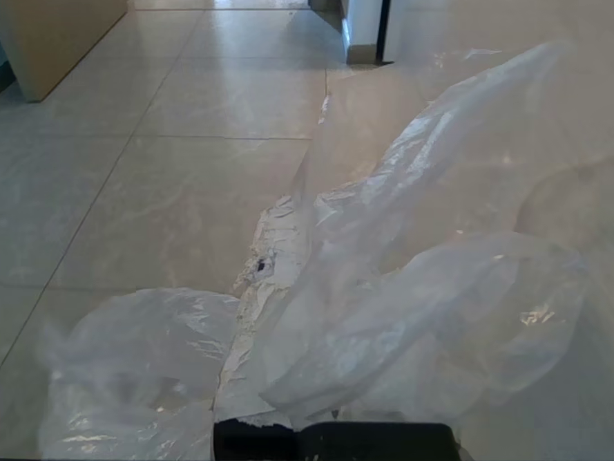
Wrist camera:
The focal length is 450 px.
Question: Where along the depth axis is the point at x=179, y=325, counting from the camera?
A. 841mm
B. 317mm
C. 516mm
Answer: A.

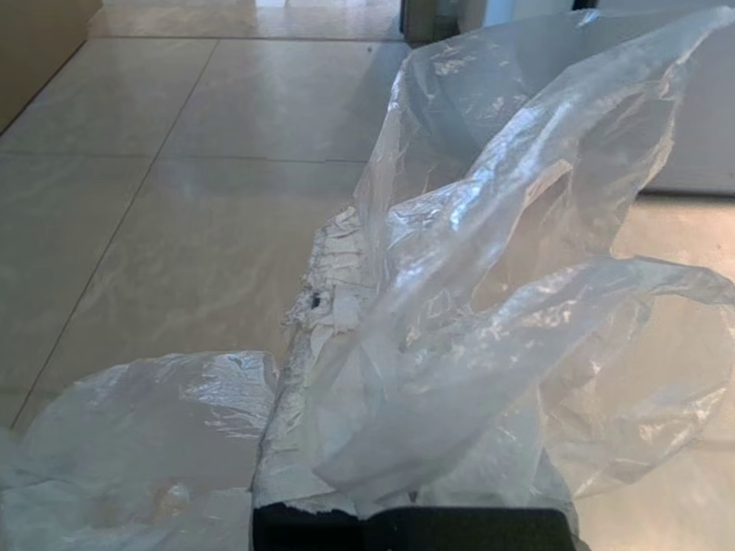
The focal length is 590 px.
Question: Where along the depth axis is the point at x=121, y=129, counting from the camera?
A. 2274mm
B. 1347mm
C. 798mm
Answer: B.

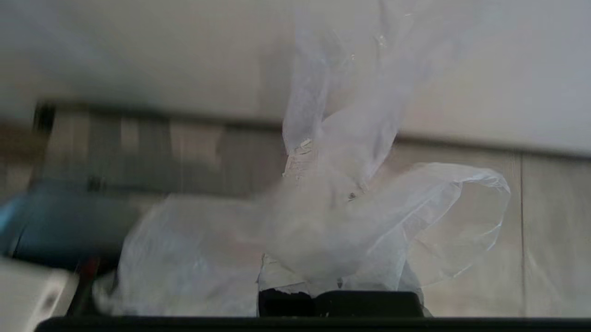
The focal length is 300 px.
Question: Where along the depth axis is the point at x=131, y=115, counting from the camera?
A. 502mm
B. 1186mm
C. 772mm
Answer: C.

